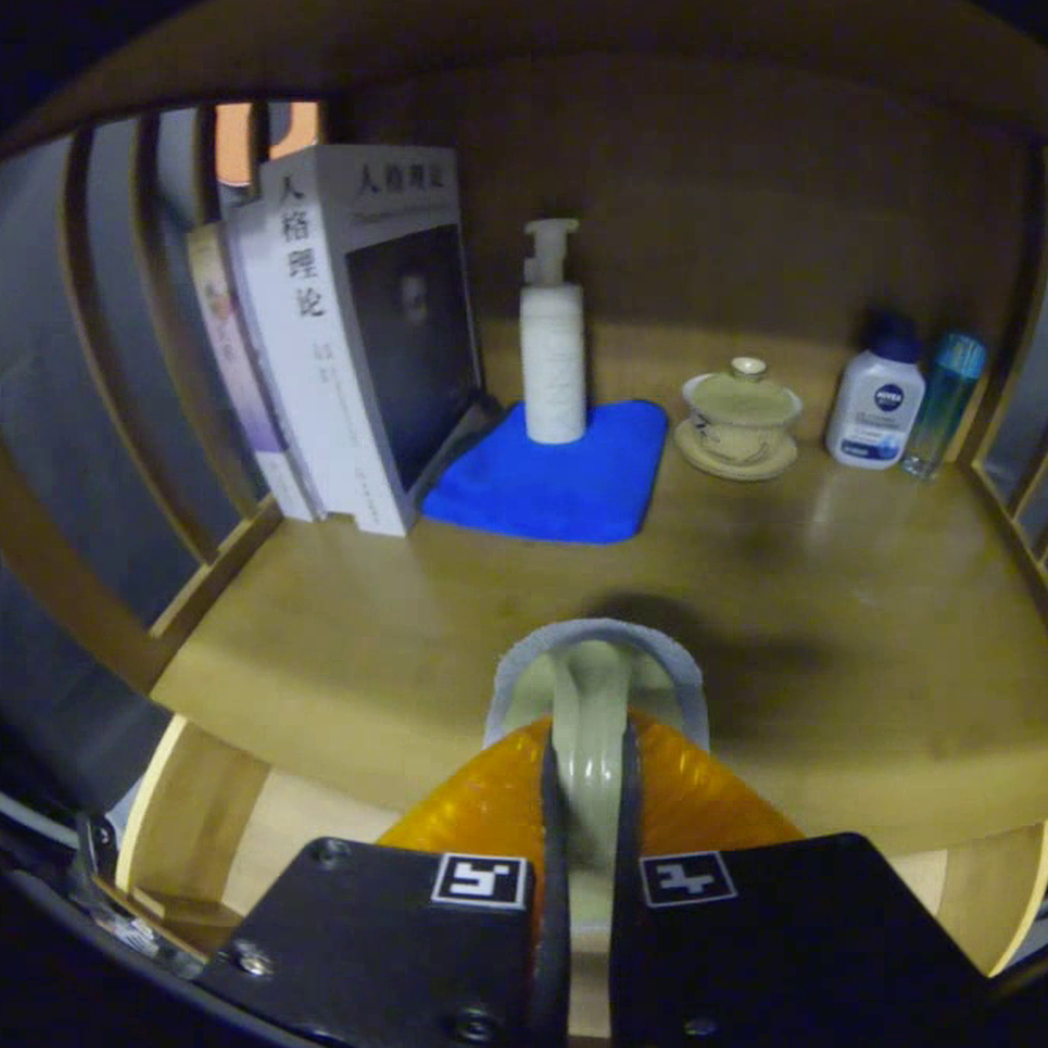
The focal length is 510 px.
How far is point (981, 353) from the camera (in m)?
0.259
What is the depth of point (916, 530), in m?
0.300
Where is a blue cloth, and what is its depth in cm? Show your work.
Location: (557, 492)
Edge pixels: (445, 471), (656, 471)
Size in the image = 656 - 445 = 211 px
Physical size ≈ 13.5 cm
Depth = focal length * physical size / size in the image = 510 * 13.5 / 211 = 32.6 cm
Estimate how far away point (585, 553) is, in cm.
29.1
